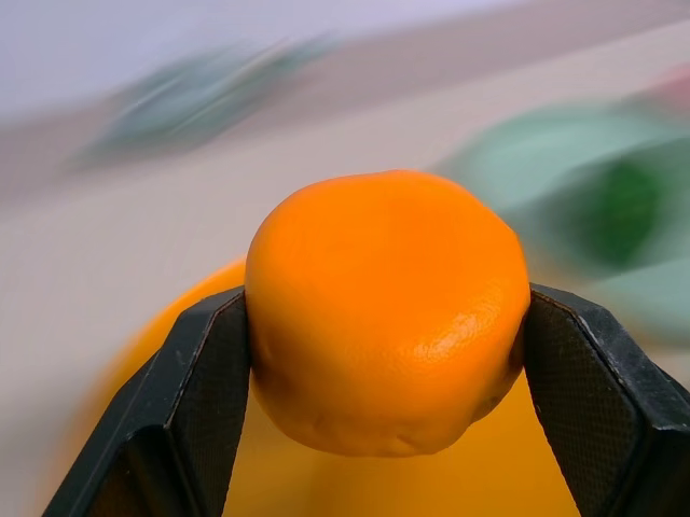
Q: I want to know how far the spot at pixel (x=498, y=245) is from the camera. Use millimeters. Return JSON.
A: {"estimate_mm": 90}
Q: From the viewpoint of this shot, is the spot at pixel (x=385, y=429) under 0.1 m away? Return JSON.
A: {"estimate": true}
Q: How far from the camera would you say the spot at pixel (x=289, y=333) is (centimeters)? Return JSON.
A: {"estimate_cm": 7.9}
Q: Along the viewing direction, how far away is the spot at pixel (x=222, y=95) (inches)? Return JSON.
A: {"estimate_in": 15.7}
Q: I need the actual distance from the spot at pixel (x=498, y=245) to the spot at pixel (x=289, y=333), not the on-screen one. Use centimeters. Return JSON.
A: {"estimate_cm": 4.7}
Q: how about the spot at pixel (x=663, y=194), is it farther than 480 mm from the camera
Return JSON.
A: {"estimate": false}
